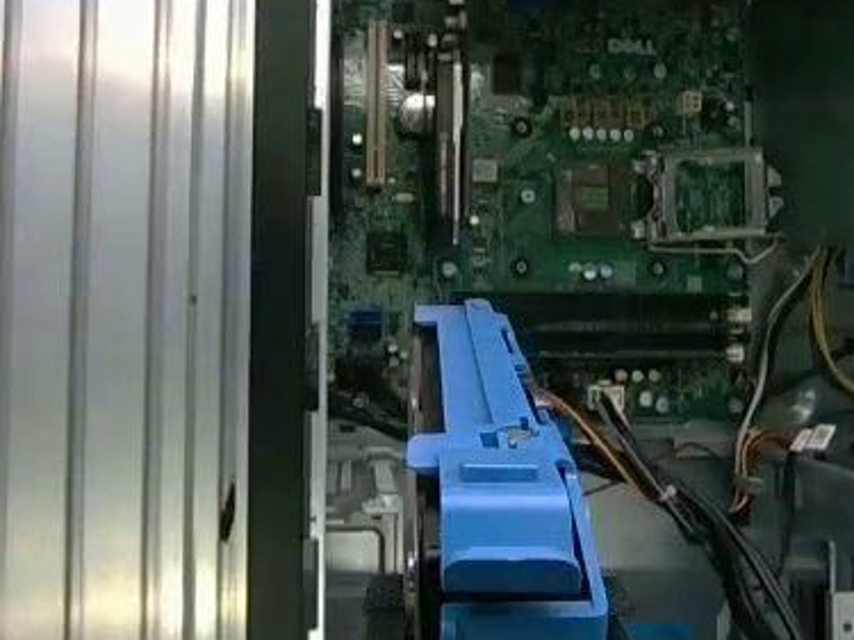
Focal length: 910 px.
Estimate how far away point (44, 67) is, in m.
0.483
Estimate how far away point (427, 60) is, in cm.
47.1
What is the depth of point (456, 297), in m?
0.470
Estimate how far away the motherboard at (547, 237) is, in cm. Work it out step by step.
Real span ≈ 20.2 cm
Edges: (541, 379), (559, 4)
Span in the image = √((559 − 541)² + (379 − 4)²) = 375 px
Depth = focal length × real span ÷ span in the image = 910 × 20.2 ÷ 375 = 49.0 cm
